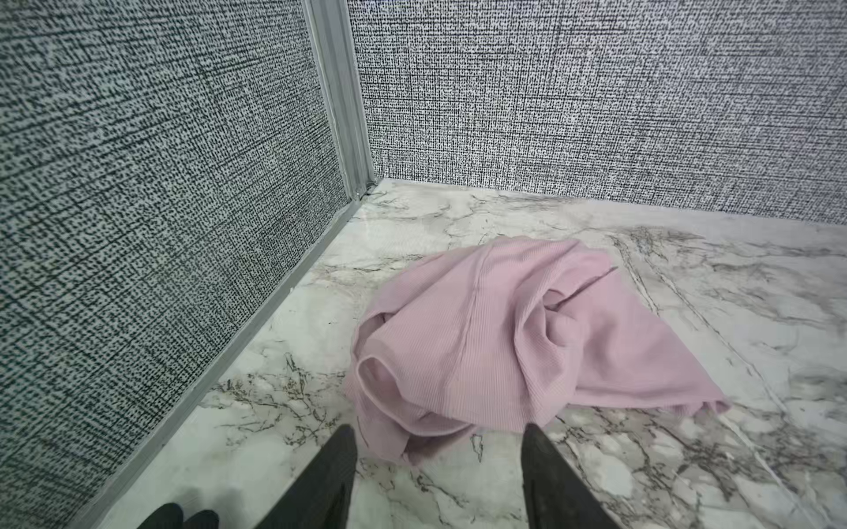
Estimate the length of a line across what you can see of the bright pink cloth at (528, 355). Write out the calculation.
Real size ≈ 13.8 cm
Edge pixels: (508, 238), (541, 424)
Apparent size = sqrt((541 - 508)^2 + (424 - 238)^2) = 189 px
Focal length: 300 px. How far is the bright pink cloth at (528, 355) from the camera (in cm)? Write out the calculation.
Distance = focal length * real size / apparent size = 300 * 13.8 / 189 = 21.9 cm
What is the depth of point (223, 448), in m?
0.20
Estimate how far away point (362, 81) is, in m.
0.44
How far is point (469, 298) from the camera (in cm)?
22.0
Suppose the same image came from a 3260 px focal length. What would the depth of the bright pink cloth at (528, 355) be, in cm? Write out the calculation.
Distance = focal length * real size / apparent size = 3260 * 13.8 / 189 = 238.0 cm
